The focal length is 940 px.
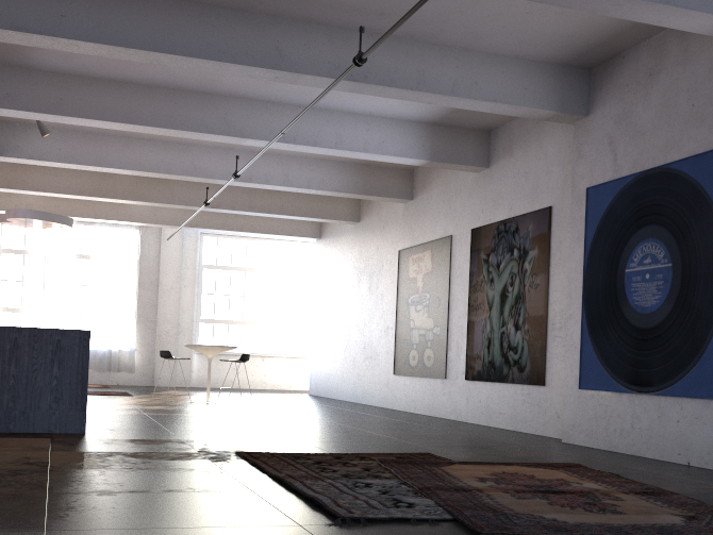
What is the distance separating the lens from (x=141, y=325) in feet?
73.6

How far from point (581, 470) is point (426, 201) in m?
8.55

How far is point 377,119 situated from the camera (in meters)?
12.4

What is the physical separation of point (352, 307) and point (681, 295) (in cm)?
1063

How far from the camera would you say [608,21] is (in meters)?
8.70

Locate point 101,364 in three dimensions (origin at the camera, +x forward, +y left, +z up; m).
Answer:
(21.86, 5.85, -2.24)

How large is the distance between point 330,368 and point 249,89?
911 centimetres

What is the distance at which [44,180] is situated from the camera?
1670 cm

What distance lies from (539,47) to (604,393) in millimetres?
3501

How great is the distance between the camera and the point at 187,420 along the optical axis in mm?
11041

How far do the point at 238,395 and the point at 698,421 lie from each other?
12.6m

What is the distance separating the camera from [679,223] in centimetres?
831

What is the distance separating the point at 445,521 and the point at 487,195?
341 inches

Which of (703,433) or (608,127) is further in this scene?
(608,127)

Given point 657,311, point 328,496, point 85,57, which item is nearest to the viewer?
point 328,496

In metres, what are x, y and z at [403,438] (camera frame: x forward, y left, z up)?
(9.58, -0.49, -1.76)

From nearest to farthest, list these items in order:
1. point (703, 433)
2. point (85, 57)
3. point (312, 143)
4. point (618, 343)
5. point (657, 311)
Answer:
1. point (703, 433)
2. point (657, 311)
3. point (618, 343)
4. point (85, 57)
5. point (312, 143)

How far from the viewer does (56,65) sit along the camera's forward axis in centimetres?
1101

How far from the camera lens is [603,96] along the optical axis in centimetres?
975

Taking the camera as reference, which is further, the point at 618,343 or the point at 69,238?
the point at 69,238

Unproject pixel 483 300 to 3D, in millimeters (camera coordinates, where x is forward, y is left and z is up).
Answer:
(12643, -1715, -445)

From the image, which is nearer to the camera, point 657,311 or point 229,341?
point 657,311

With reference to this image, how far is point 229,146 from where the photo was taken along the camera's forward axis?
48.0 ft
